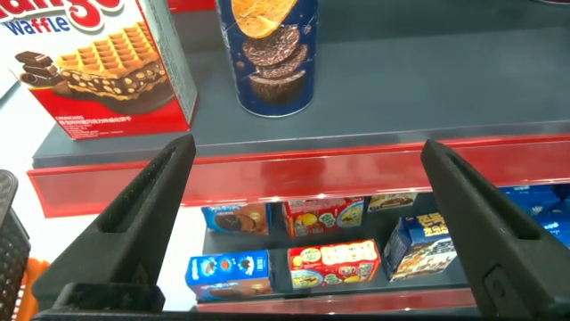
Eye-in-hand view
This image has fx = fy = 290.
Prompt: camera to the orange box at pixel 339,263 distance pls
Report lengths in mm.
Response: Around 471 millimetres.

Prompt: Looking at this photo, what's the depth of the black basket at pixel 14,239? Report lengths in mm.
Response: Around 294 millimetres.

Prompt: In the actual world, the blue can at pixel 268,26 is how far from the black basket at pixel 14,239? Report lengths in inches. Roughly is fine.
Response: Around 13 inches.

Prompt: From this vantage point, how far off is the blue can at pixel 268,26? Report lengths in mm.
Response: Around 183 millimetres.

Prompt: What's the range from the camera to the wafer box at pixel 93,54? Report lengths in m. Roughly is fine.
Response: Around 0.18 metres.

